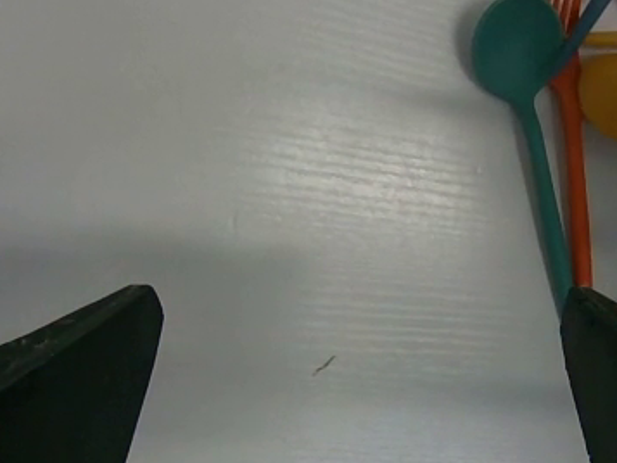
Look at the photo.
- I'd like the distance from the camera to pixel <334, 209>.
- Depth: 27.0 cm.
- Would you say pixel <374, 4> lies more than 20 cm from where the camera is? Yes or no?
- Yes.
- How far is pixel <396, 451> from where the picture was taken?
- Looks like 28.4 cm.
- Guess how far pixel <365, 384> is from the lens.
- Estimated at 27.9 cm.
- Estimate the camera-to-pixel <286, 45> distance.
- Close to 26.2 cm.
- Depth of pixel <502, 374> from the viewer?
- Roughly 29.2 cm from the viewpoint.
